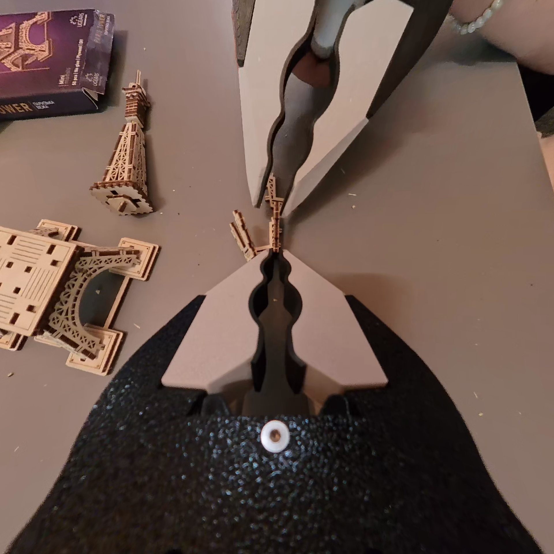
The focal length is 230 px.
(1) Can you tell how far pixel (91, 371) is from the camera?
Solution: approx. 0.132 metres
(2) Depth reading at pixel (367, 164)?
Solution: approx. 0.174 metres
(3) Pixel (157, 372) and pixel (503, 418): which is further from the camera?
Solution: pixel (503, 418)
